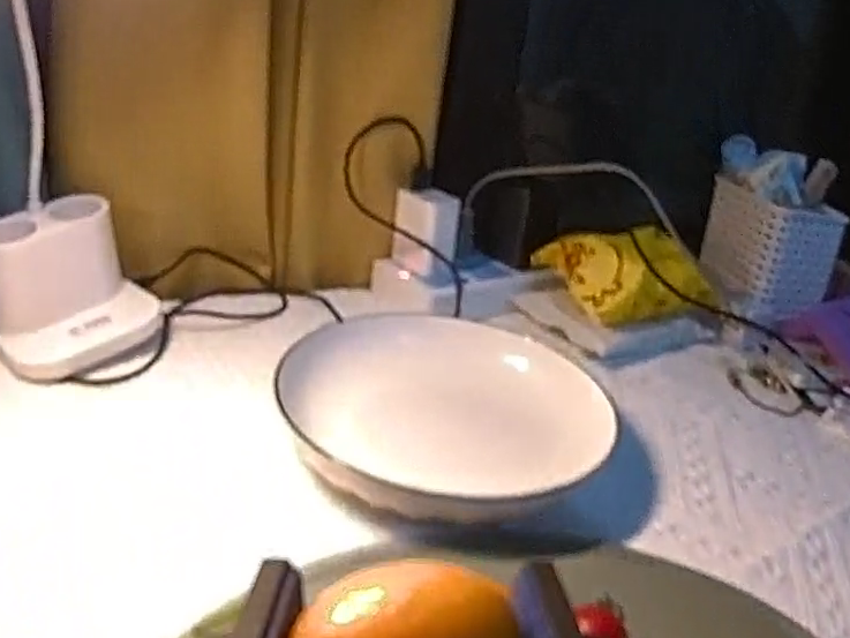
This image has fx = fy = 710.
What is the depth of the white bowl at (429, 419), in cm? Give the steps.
True size ≈ 16.9 cm
Edge pixels: (278, 403), (616, 437)
Size in the image = sqrt((616 - 278)^2 + (437 - 403)^2) = 340 px
Distance = focal length * true size / size in the image = 710 * 16.9 / 340 = 35.3 cm
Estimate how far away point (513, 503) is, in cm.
29.0
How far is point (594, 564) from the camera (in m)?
0.298
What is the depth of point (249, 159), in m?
0.441
